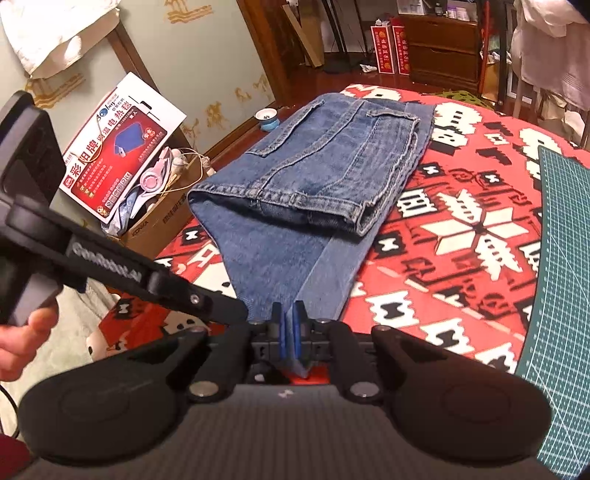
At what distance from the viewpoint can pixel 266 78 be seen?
1.486 m

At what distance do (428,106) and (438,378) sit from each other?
1.028 feet

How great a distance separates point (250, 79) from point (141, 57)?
27.03 inches

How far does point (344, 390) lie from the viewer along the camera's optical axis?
0.054 m

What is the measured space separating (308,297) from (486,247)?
150mm

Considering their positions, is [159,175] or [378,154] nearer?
[378,154]

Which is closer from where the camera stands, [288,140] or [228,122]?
[288,140]

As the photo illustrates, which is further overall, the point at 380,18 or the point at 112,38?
the point at 380,18

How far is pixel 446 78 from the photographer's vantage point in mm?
1280

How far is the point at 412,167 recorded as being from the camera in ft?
0.762

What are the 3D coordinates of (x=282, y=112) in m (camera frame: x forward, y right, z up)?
(1.609, -0.014, 0.824)

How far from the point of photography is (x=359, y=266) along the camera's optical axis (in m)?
0.180

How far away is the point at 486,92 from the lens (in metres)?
1.099

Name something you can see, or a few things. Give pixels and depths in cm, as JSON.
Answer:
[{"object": "red patterned blanket", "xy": [460, 240], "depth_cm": 18.8}]

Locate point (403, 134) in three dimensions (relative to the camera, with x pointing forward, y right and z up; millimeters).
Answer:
(237, 117, 107)

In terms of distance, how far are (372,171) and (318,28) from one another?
2560mm

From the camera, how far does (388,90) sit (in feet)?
1.242

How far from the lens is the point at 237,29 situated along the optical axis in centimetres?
118.1
